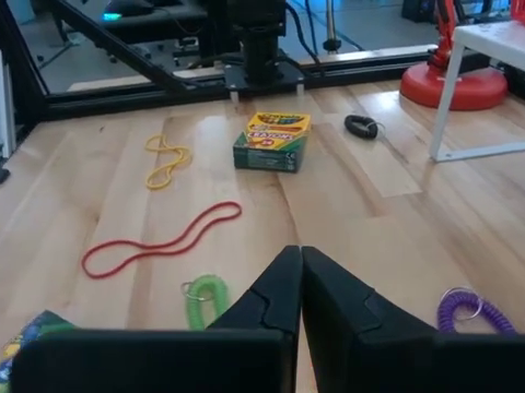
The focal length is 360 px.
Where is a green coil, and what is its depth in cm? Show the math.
Location: (207, 289)
Edges: (185, 303), (228, 301)
Span in the image = sqrt((228 - 185)^2 + (303 - 301)^2) = 43 px
Physical span ≈ 3.1 cm
Depth = focal length * physical span / span in the image = 360 * 3.1 / 43 = 26.0 cm
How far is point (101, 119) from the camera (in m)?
0.54
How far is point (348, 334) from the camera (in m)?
0.06
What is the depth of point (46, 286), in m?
0.28
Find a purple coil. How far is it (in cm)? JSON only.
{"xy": [457, 299], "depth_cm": 24.5}
